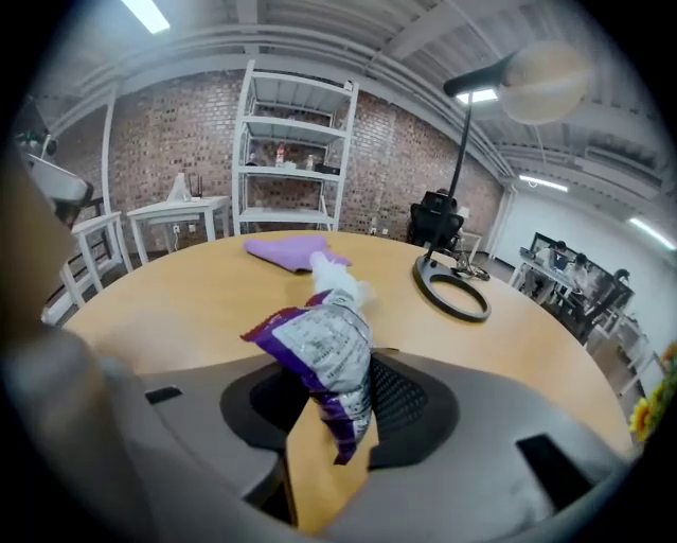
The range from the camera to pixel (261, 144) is 61.5 in.
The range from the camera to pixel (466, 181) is 116.3 in.
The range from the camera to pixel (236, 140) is 38.8 in.
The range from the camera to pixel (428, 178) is 100.8 in.
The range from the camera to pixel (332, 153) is 74.6 in.
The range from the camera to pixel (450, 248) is 66.0 in.
